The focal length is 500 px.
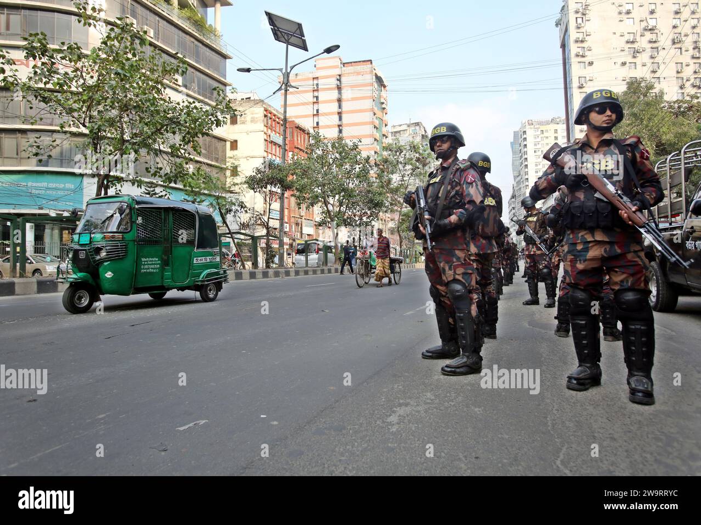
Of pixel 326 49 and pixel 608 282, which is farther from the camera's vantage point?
pixel 326 49

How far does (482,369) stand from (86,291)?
292 inches

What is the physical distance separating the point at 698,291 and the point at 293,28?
112 ft

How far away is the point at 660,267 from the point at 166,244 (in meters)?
8.53

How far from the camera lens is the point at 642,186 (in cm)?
337

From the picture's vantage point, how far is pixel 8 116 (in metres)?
28.6

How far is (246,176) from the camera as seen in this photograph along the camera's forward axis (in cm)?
4242

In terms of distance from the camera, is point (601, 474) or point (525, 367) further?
point (525, 367)

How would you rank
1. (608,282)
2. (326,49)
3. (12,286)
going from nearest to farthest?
(608,282), (12,286), (326,49)

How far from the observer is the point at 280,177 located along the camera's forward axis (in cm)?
2892

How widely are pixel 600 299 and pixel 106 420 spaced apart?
3300mm

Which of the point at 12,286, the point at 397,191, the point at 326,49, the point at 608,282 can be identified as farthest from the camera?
the point at 397,191

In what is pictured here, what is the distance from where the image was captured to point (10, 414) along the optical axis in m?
3.12

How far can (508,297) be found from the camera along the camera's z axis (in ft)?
36.7

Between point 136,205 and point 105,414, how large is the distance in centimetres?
683

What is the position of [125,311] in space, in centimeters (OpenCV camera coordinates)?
(-406, 87, 890)

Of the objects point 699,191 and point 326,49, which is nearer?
point 699,191

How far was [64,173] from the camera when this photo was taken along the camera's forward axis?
2862 cm

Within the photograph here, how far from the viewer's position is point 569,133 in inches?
2791

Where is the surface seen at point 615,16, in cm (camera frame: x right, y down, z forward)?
(4116, -3831, 7720)

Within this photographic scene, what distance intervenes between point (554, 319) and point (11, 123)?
1281 inches

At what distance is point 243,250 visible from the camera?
94.2 feet

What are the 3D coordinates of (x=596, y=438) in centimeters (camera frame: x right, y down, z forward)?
(128, 92, 260)
